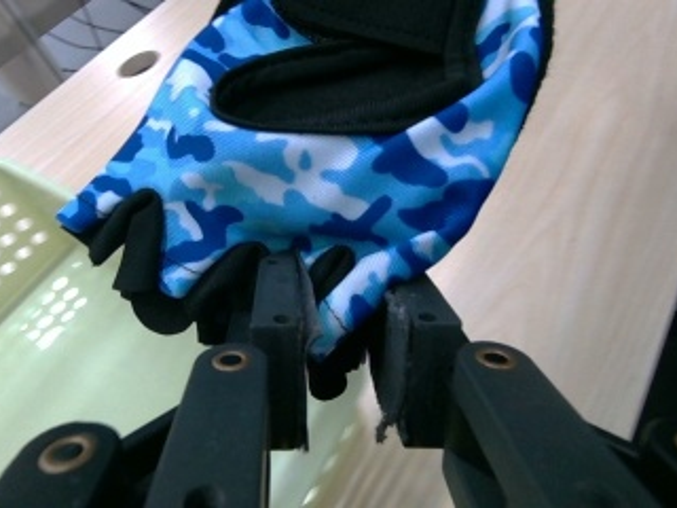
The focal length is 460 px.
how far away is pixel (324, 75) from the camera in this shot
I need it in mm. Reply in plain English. Pixel (324, 75) has a depth from the camera of 90 millimeters.
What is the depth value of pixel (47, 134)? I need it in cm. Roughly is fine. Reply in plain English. The estimated depth of pixel (47, 134) from the camera is 44 centimeters.
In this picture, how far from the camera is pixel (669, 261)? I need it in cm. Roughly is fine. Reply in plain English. Pixel (669, 261) appears at a camera distance of 25 centimeters.
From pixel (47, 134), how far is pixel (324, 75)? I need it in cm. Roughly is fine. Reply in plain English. Straight-line distance, pixel (47, 134) to pixel (324, 75): 47 centimeters.
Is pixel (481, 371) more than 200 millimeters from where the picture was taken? no
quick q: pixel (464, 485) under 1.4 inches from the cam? no
